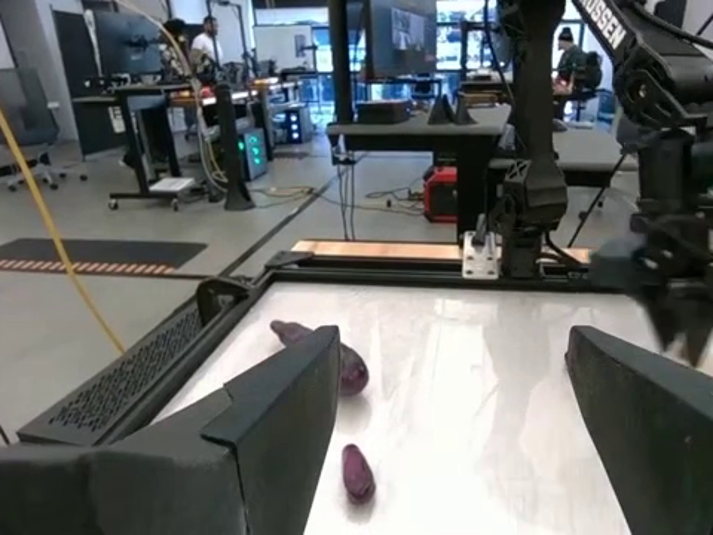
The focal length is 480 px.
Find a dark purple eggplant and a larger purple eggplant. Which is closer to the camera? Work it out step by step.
Dark purple eggplant: pixel (355, 468), depth ≈ 36.9 cm
Larger purple eggplant: pixel (352, 363), depth ≈ 46.0 cm
Compare the depths: 36.9 < 46.0
Closer: dark purple eggplant
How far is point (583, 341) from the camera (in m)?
0.103
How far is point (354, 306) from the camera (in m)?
0.648
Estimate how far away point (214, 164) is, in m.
4.328
